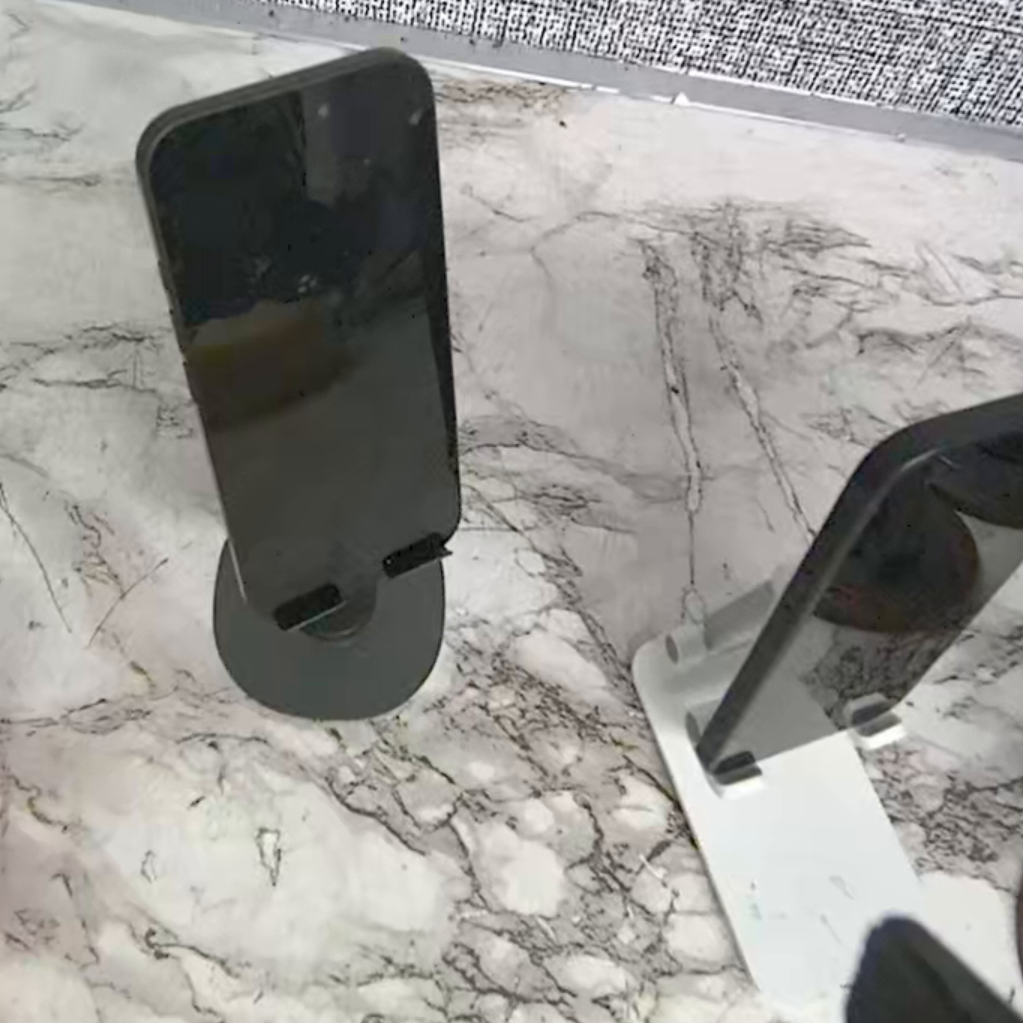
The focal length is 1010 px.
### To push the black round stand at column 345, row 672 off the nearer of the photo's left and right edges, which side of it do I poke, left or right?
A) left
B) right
B

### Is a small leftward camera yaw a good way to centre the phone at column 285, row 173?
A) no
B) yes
B

